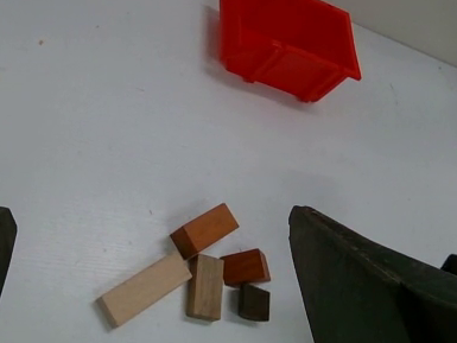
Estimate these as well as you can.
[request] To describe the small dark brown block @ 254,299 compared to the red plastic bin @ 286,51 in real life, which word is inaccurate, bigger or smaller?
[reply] bigger
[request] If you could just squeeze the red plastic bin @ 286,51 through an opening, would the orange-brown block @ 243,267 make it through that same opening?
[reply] yes
